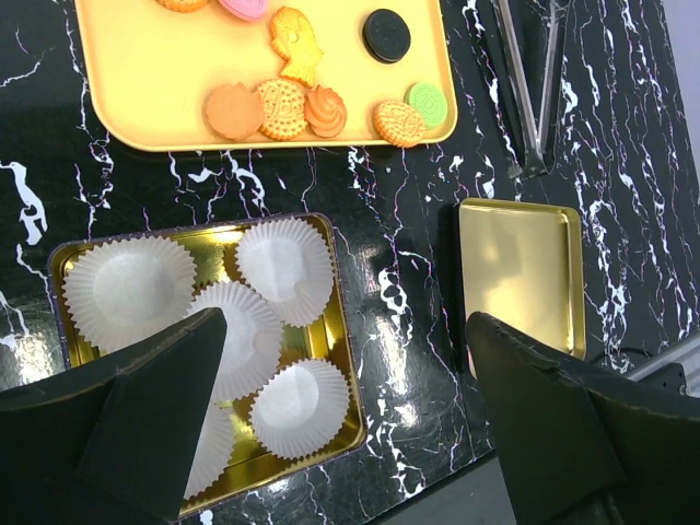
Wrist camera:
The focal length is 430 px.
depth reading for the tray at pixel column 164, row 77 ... 0.304 m
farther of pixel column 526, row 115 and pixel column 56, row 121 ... Pixel column 526, row 115
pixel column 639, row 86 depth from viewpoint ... 0.581 m
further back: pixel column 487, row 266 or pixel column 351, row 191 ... Pixel column 487, row 266
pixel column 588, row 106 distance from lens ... 0.527 m
